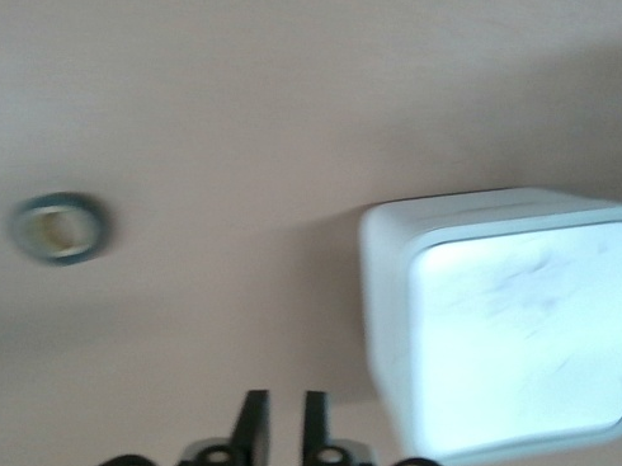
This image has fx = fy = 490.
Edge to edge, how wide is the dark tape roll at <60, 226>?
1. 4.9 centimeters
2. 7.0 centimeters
2

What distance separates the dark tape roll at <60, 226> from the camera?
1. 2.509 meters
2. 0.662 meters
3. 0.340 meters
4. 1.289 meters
3

